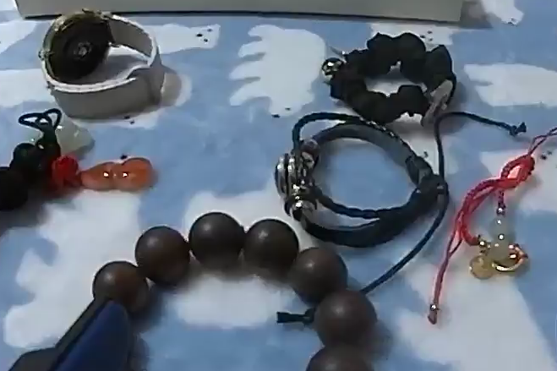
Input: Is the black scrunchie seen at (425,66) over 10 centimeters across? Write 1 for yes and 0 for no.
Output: 0
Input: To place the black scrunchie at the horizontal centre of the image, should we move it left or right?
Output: left
